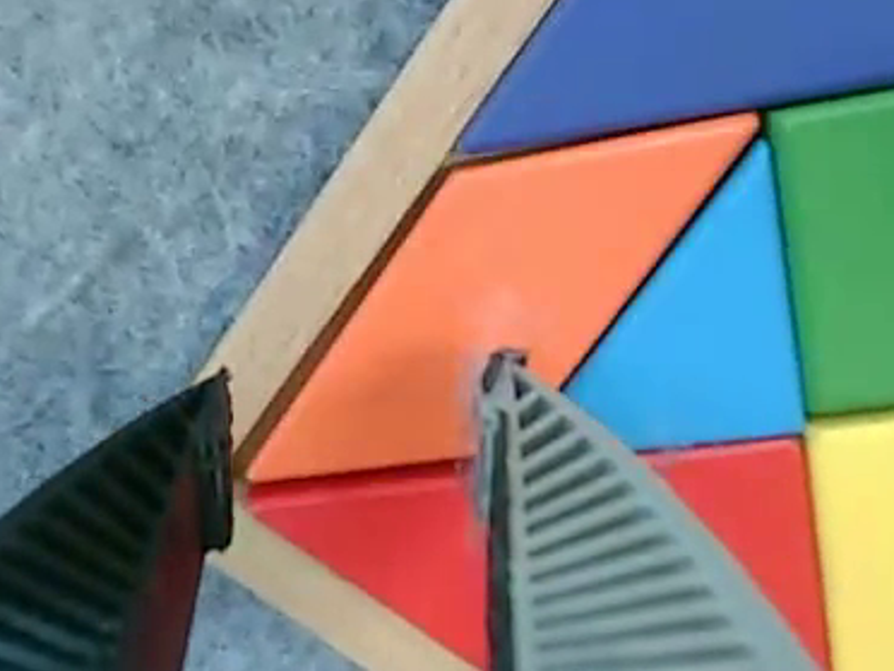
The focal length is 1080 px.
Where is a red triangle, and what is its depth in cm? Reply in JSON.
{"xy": [400, 535], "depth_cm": 13.7}
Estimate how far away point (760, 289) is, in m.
0.123
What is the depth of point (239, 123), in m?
0.140
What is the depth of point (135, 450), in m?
0.113
